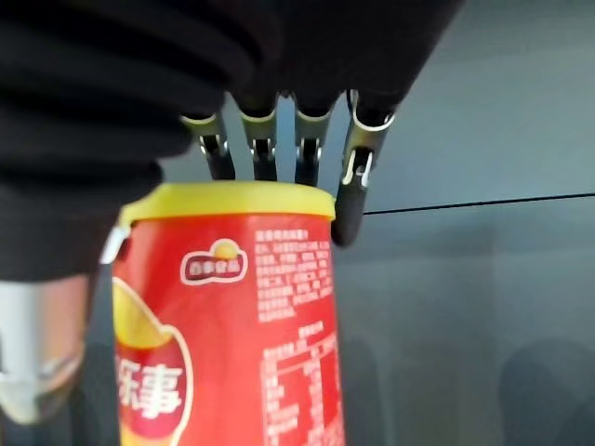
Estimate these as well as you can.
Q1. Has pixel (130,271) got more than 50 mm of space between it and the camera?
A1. Yes

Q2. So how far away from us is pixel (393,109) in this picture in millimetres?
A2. 97

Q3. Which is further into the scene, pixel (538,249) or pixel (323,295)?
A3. pixel (538,249)

